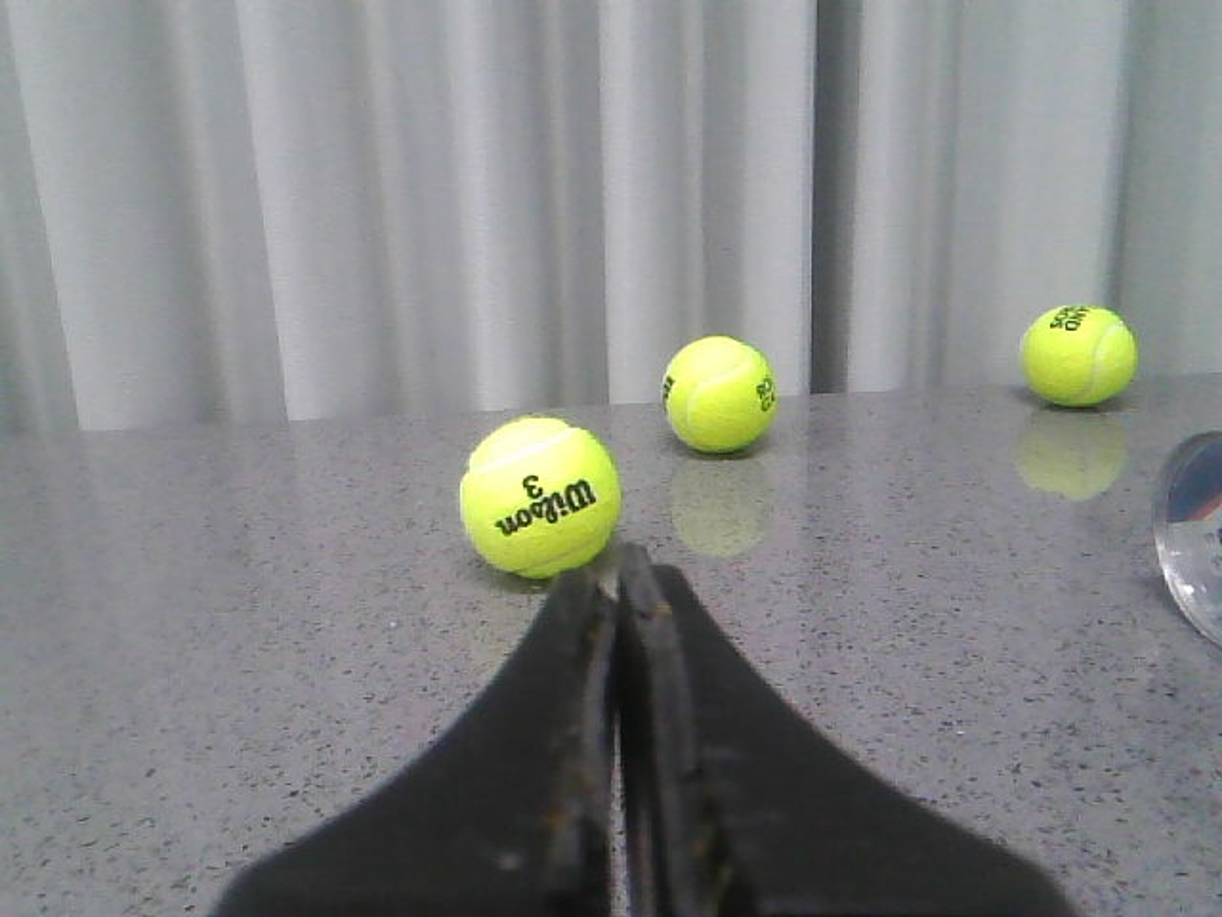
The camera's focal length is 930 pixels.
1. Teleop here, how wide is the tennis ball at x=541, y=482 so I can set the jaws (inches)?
~2.6 inches
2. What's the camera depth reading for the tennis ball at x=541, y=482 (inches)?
~14.7 inches
